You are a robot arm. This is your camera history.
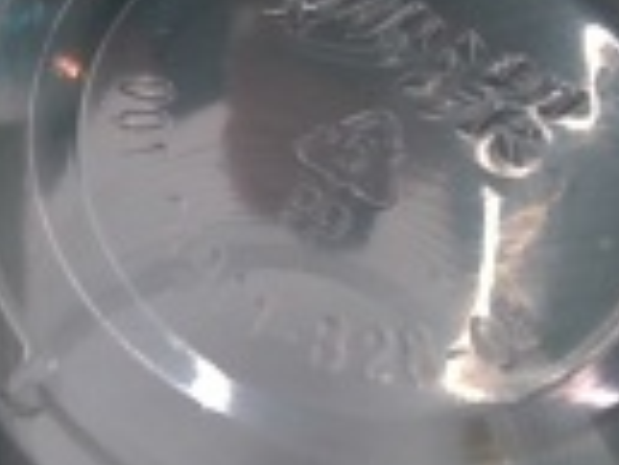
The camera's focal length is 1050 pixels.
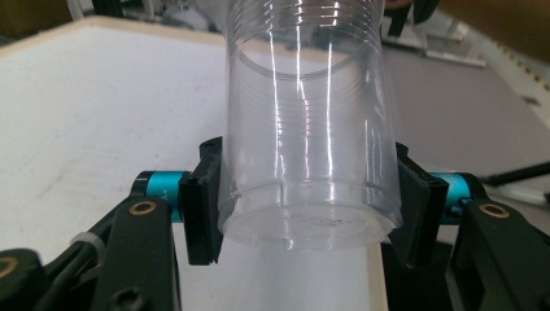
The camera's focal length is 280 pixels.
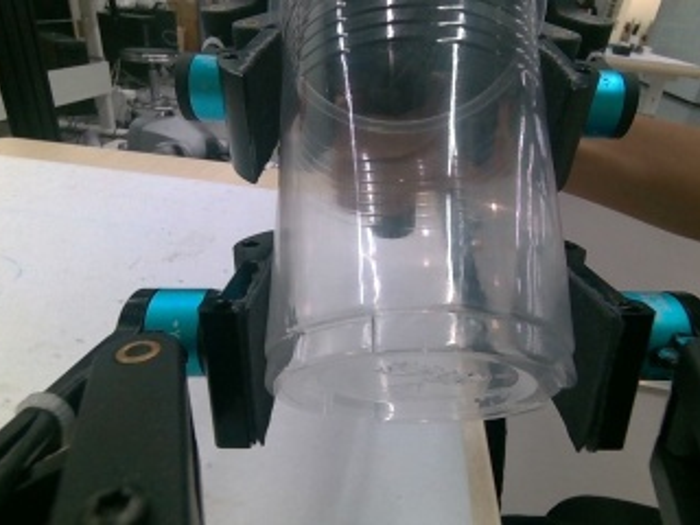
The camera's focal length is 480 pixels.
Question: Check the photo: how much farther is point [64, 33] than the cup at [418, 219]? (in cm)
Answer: 245.1 centimetres.

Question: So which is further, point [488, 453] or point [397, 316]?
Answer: Point [488, 453].

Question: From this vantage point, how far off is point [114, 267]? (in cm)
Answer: 35.6 centimetres.

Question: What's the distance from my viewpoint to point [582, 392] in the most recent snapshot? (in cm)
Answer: 8.5 centimetres.

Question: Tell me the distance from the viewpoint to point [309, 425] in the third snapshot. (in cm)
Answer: 24.7 centimetres.

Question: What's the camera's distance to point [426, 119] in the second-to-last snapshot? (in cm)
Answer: 173.1 centimetres.

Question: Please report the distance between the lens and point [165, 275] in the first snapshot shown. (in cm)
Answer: 7.7 centimetres.

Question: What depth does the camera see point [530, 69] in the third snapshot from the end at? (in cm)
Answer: 8.4 centimetres.

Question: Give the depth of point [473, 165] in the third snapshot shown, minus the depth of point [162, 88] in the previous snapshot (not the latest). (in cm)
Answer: -29.3 centimetres.

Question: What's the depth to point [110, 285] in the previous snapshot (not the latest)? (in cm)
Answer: 4.7 centimetres.

